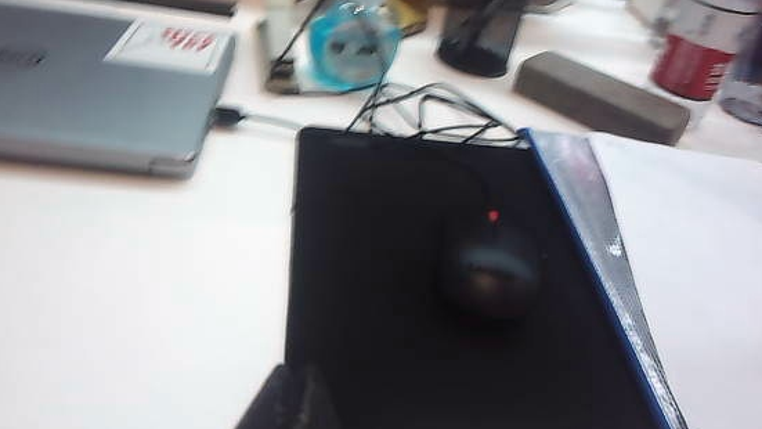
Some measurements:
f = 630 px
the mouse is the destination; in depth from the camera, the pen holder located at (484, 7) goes closer
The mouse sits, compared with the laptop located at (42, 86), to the right in the photo.
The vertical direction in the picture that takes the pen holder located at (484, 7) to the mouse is down.
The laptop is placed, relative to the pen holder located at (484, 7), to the left in this shot.
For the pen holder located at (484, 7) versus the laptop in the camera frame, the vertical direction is up.
